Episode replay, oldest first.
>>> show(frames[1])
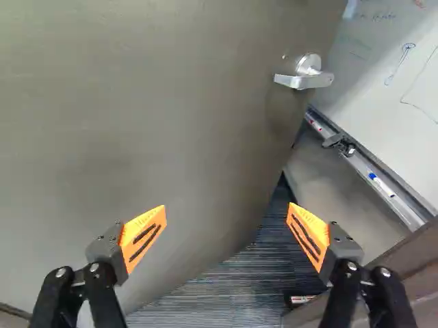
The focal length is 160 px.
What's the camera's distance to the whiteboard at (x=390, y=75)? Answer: Looking through the camera, the whiteboard at (x=390, y=75) is about 60.8 cm away.
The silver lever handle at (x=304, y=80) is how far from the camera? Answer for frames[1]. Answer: From the lens, the silver lever handle at (x=304, y=80) is about 34.6 cm away.
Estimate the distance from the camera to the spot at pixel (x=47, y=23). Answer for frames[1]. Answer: The camera depth at the spot at pixel (x=47, y=23) is 18.2 cm.
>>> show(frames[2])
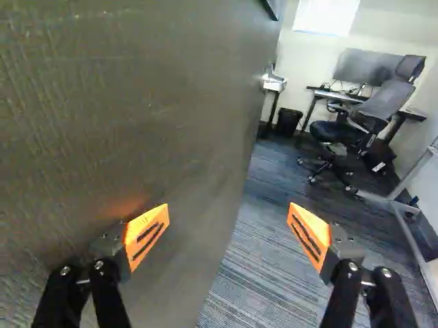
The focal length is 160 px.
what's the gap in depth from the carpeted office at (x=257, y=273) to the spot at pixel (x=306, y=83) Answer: With the carpeted office at (x=257, y=273) set to zero depth, the spot at pixel (x=306, y=83) sits at 150.6 cm.
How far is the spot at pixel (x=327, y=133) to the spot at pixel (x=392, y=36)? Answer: In the real scene, the spot at pixel (x=327, y=133) and the spot at pixel (x=392, y=36) are separated by 163.7 cm, point to point.
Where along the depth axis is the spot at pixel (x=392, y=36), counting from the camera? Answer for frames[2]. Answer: The range from the camera to the spot at pixel (x=392, y=36) is 185.1 cm.
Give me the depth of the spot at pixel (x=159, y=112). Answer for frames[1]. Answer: Along the camera's viewing axis, the spot at pixel (x=159, y=112) is 31.1 cm out.
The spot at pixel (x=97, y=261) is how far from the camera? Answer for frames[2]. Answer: The camera sees the spot at pixel (x=97, y=261) at a depth of 10.1 cm.
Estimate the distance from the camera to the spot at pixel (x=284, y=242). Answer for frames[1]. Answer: The range from the camera to the spot at pixel (x=284, y=242) is 110.1 cm.
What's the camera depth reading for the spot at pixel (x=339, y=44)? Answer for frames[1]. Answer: From where the picture was taken, the spot at pixel (x=339, y=44) is about 87.8 cm away.
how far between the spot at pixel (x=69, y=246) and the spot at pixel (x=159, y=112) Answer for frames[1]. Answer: A straight line from the spot at pixel (x=69, y=246) to the spot at pixel (x=159, y=112) would be 40.2 cm long.
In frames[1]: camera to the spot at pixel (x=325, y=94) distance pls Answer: The spot at pixel (x=325, y=94) has a depth from the camera of 98.8 cm.
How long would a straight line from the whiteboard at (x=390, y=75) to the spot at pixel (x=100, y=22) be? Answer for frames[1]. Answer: The distance of the whiteboard at (x=390, y=75) from the spot at pixel (x=100, y=22) is about 91.3 cm.
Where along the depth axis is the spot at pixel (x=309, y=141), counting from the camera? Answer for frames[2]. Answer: The camera sees the spot at pixel (x=309, y=141) at a depth of 268.4 cm.
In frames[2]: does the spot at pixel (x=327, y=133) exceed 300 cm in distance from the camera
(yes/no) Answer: No.
